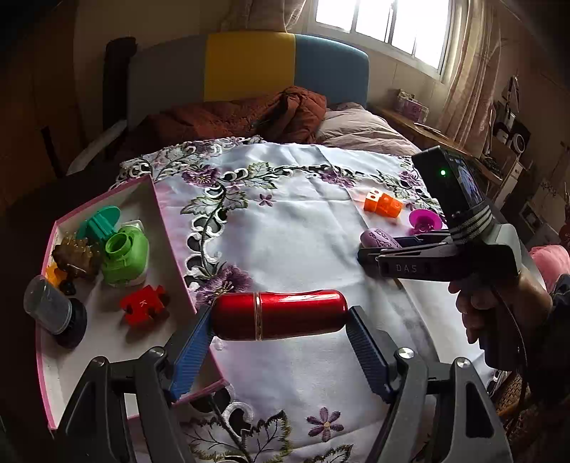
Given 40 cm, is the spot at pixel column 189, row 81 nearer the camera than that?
No

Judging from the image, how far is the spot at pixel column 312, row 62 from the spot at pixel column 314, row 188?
Around 79.7 cm

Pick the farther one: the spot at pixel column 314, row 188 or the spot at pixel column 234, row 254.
The spot at pixel column 314, row 188

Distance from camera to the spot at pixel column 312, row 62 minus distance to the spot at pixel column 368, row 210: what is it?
Around 37.0 cm

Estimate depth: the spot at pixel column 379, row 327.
Around 18.7 cm

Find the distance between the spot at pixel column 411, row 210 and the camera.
Around 33.9 cm

